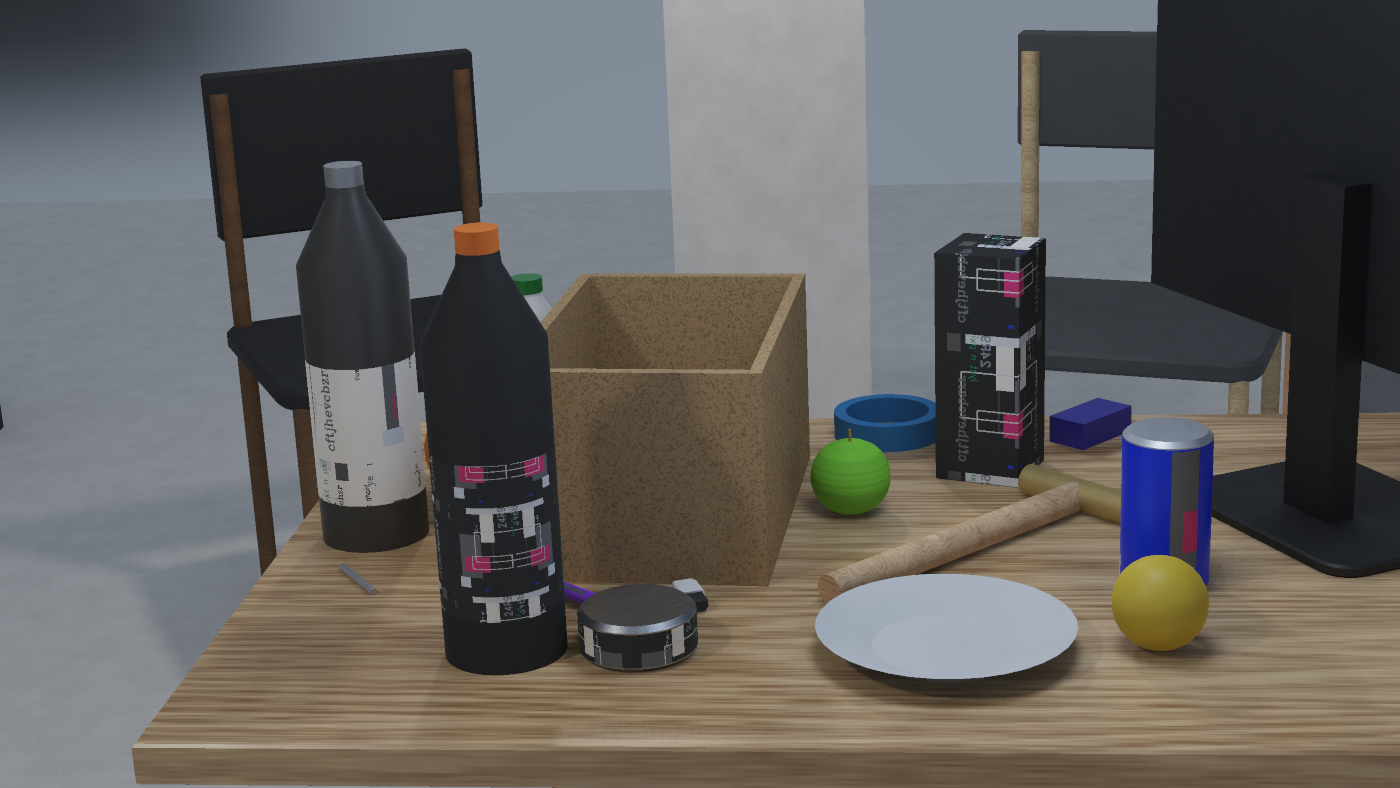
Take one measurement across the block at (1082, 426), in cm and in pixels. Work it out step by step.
Physical span ≈ 8.1 cm
Opposite edges: (1049, 439), (1131, 408)
Span in the image = √((1131 - 1049)² + (439 - 408)²) = 88 px
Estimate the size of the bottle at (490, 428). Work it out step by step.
Physical span ≈ 31.8 cm
Opposite edges: (474, 223), (510, 674)
Span in the image = √((510 - 474)² + (674 - 223)²) = 452 px
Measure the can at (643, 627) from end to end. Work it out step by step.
Physical span ≈ 8.3 cm
Opposite edges: (578, 631), (696, 625)
Span in the image = √((696 - 578)² + (631 - 625)²) = 118 px
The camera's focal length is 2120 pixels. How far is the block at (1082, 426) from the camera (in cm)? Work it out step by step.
Depth = focal length × physical span / span in the image = 2120 × 8.1 / 88 = 195.1 cm
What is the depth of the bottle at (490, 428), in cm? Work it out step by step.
Depth = focal length × physical span / span in the image = 2120 × 31.8 / 452 = 149.2 cm
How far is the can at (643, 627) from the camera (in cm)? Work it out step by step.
Depth = focal length × physical span / span in the image = 2120 × 8.3 / 118 = 149.1 cm
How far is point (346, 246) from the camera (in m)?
1.66
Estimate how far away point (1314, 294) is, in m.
1.64
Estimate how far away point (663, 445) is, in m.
1.60
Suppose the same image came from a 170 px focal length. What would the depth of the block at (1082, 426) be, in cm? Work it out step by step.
Depth = focal length × physical span / span in the image = 170 × 8.1 / 88 = 15.6 cm
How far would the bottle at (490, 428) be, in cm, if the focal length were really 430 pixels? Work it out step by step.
Depth = focal length × physical span / span in the image = 430 × 31.8 / 452 = 30.3 cm
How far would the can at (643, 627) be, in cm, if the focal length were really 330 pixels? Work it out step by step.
Depth = focal length × physical span / span in the image = 330 × 8.3 / 118 = 23.2 cm
